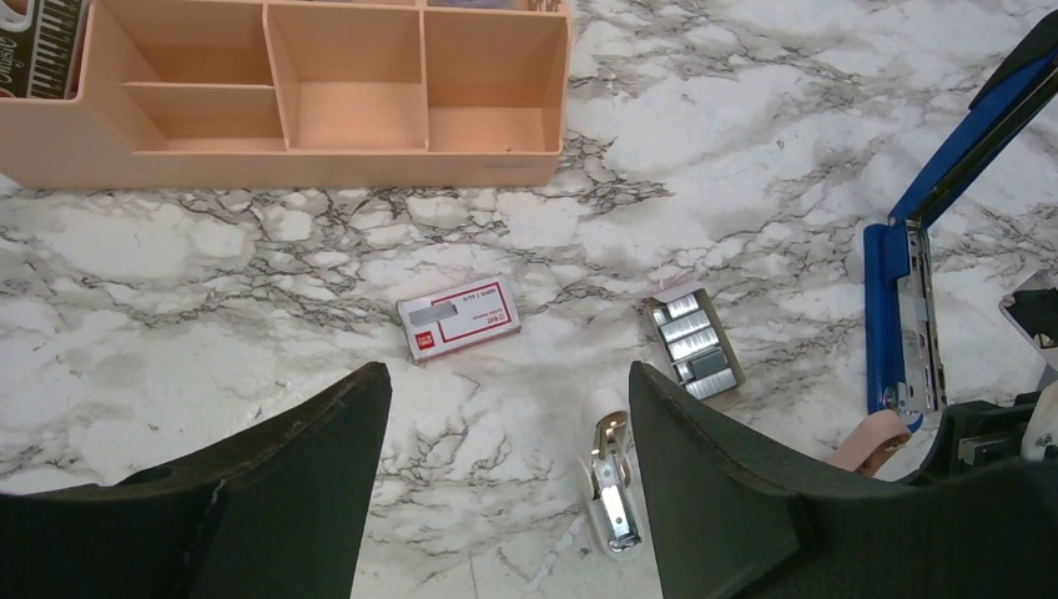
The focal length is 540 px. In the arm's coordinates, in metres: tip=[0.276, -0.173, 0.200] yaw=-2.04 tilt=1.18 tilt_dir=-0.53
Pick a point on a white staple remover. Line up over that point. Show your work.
White staple remover: at (611, 488)
Where the gripper would land: (471, 427)
Gap right in the image ~ 0.080 m
Gap up in the image ~ -0.036 m
Image right, in the arm's axes = (cos(yaw), sin(yaw)) = (cos(-2.04), sin(-2.04)) = (-0.452, -0.892)
Image up, in the arm's axes = (-sin(yaw), cos(yaw)) = (0.892, -0.452)
Move = gap right * image right + gap up * image up = 0.080 * (-0.452, -0.892) + (-0.036) * (0.892, -0.452) = (-0.068, -0.055) m
Target = tip + move = (0.276, -0.173) + (-0.068, -0.055) = (0.208, -0.228) m
Distance to move = sqrt((-0.068)**2 + (-0.055)**2) = 0.087 m
Lined up to begin with (within 0.02 m)? 0.087 >= 0.02, so no
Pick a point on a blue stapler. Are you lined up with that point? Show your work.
Blue stapler: at (883, 291)
Where the gripper would land: (471, 427)
Gap right in the image ~ 0.287 m
Gap up in the image ~ 0.096 m
Image right, in the arm's axes = (cos(yaw), sin(yaw)) = (cos(-2.04), sin(-2.04)) = (-0.452, -0.892)
Image up, in the arm's axes = (-sin(yaw), cos(yaw)) = (0.892, -0.452)
Move = gap right * image right + gap up * image up = 0.287 * (-0.452, -0.892) + 0.096 * (0.892, -0.452) = (-0.044, -0.299) m
Target = tip + move = (0.276, -0.173) + (-0.044, -0.299) = (0.232, -0.472) m
Distance to move = sqrt((-0.044)**2 + (-0.299)**2) = 0.302 m
Lined up (within 0.02 m)? 0.302 >= 0.02, so no
